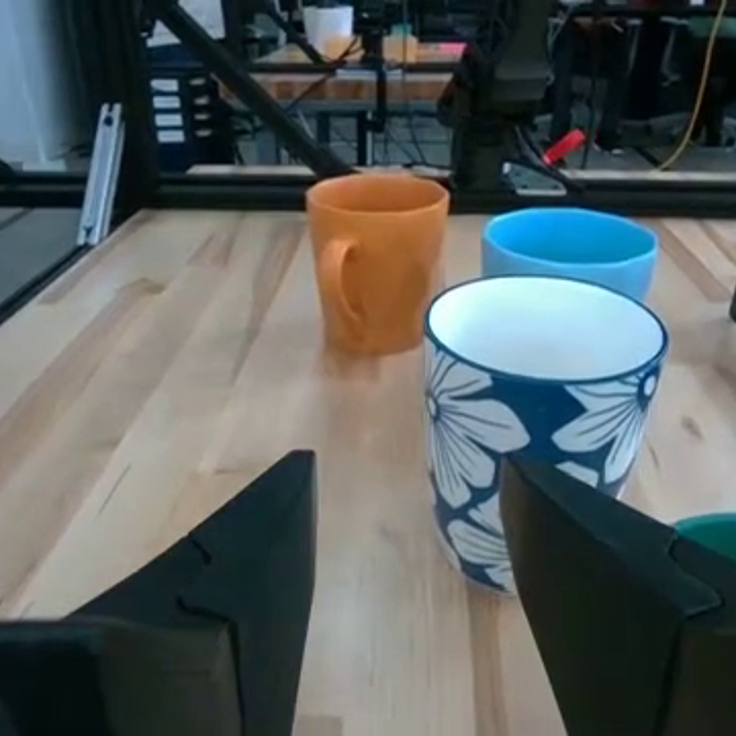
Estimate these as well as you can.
The longest side of the orange plastic mug located at column 377, row 315 is approximately 12.1 cm.
Measured in 3D, the distance from the handle located at column 340, row 246 to the orange plastic mug located at column 377, row 315 is 5.6 cm.
The image puts the orange plastic mug located at column 377, row 315 at a depth of 41.4 cm.
